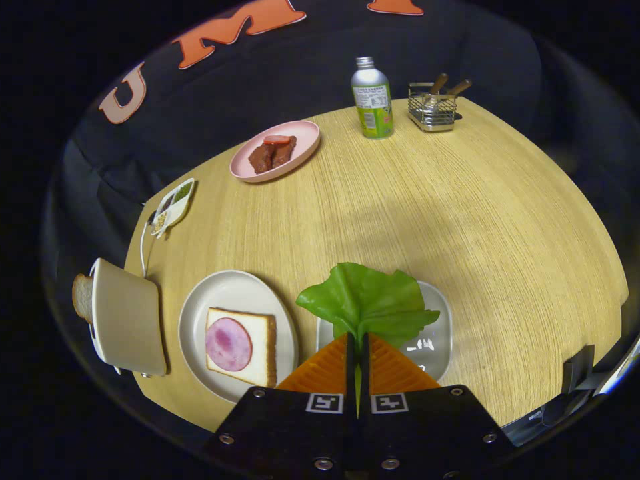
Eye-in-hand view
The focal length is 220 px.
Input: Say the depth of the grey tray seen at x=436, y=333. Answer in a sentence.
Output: The z-distance from the camera to the grey tray seen at x=436, y=333 is 17.3 centimetres.
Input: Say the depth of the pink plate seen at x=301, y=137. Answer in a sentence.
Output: The z-distance from the camera to the pink plate seen at x=301, y=137 is 44.8 centimetres.
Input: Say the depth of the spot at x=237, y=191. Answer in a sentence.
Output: The z-distance from the camera to the spot at x=237, y=191 is 41.7 centimetres.
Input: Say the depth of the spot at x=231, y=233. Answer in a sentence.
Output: The z-distance from the camera to the spot at x=231, y=233 is 35.4 centimetres.
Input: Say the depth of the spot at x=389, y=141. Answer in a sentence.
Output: The z-distance from the camera to the spot at x=389, y=141 is 35.2 centimetres.
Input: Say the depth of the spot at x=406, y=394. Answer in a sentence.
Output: The z-distance from the camera to the spot at x=406, y=394 is 5.9 centimetres.
